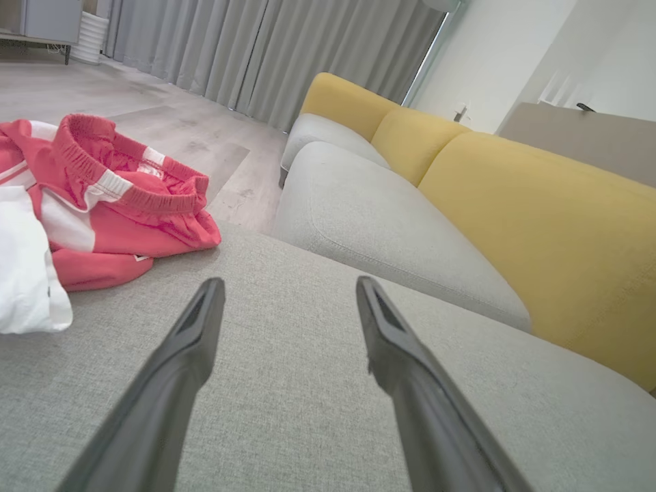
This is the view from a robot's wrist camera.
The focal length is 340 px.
Prompt: Given pixel (219, 183) and pixel (395, 202), return the one closer to the camera.
A: pixel (395, 202)
B: pixel (219, 183)
Response: A: pixel (395, 202)

Prompt: depth of pixel (282, 100) relative to pixel (409, 166), how much more
A: 1.59 meters
B: 4.34 meters
C: 2.63 meters
Response: A: 1.59 meters

Prompt: What distance is pixel (236, 360) from the camera at?
A: 0.23 meters
B: 0.36 meters
Response: A: 0.23 meters

Prompt: Where along the depth axis is pixel (274, 427), counting from the camera?
A: 0.20 meters
B: 0.13 meters
C: 0.09 meters
D: 0.30 meters
Response: A: 0.20 meters

Prompt: What's the depth to pixel (253, 29)?
A: 3.16 meters
B: 1.87 meters
Response: A: 3.16 meters

